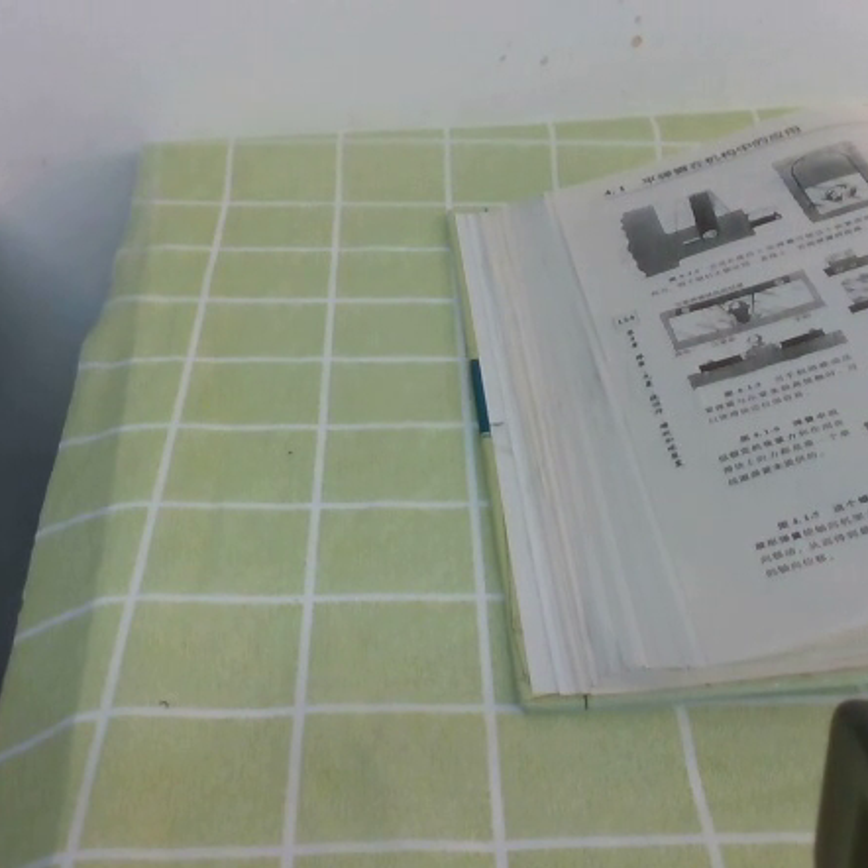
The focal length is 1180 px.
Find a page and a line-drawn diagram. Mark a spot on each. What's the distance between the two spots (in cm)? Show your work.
Page: at (843, 372), depth ≈ 38.8 cm
Line-drawn diagram: at (725, 315), depth ≈ 43.4 cm
Offset in the image plane ≈ 3.8 cm
Depth offset = 43.4 − 38.8 = 4.6 cm
Total distance = √(offset in the image plane² + depth offset²) = √(3.8² + 4.6²) = 6.0 cm
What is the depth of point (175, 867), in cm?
29.0
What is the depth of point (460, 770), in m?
0.310
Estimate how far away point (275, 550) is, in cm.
37.6
